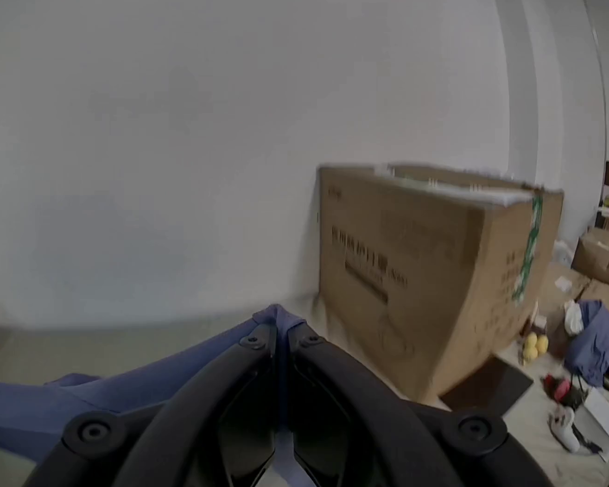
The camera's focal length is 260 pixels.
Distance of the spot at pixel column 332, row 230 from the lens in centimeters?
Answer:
It's about 85.2 cm away.
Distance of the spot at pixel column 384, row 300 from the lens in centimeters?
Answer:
It's about 63.4 cm away.
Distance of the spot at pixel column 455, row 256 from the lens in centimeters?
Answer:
It's about 41.4 cm away.
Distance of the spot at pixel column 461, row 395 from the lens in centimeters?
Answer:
It's about 53.6 cm away.
